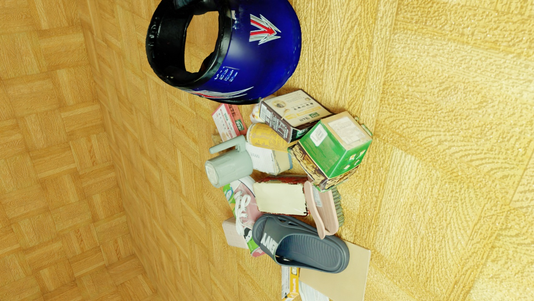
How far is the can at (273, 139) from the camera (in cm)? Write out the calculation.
Edge pixels: (246, 132), (296, 142)
True span across the line of sight ≈ 11.8 cm
Span in the image = √((296 − 246)² + (142 − 132)²) = 51 px
Focal length ≈ 380 px
Depth = focal length × true span / span in the image = 380 × 11.8 / 51 = 87.9 cm
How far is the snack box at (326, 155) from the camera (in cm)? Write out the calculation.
Edge pixels: (307, 175), (364, 124)
True span across the line of sight ≈ 14.7 cm
Span in the image = √((364 − 307)² + (175 − 124)²) = 76 px
Depth = focal length × true span / span in the image = 380 × 14.7 / 76 = 73.5 cm
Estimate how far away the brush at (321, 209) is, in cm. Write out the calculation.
Edge pixels: (309, 180), (331, 235)
True span across the line of sight ≈ 13.2 cm
Span in the image = √((331 − 309)² + (235 − 180)²) = 59 px
Depth = focal length × true span / span in the image = 380 × 13.2 / 59 = 85.0 cm
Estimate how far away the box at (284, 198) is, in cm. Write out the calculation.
Edge pixels: (254, 194), (304, 194)
True span across the line of sight ≈ 12.2 cm
Span in the image = 304 − 254 = 50 px
Depth = focal length × true span / span in the image = 380 × 12.2 / 50 = 92.7 cm
